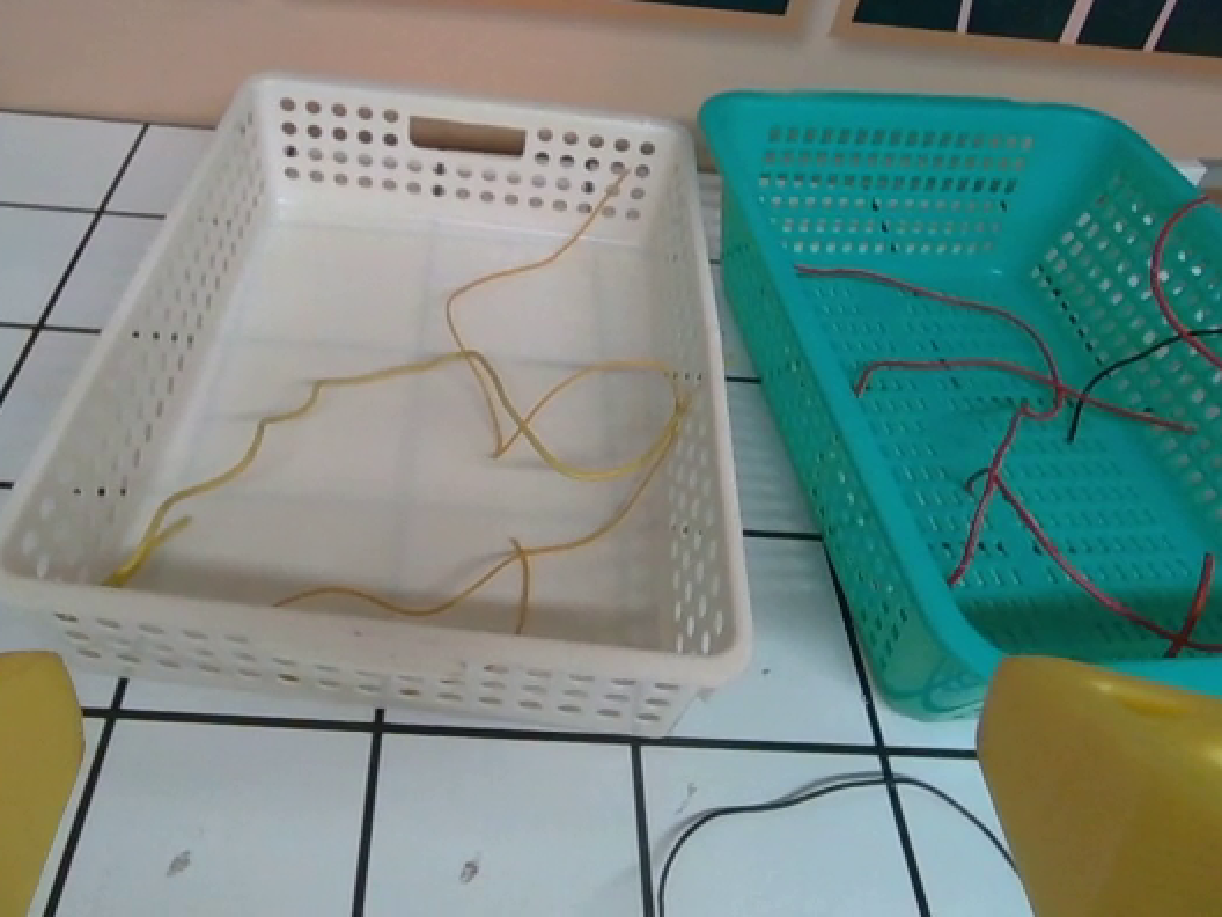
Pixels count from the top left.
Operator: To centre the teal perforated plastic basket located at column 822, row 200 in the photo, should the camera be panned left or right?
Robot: Right
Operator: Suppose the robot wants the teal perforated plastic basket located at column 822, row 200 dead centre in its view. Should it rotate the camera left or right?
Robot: Right
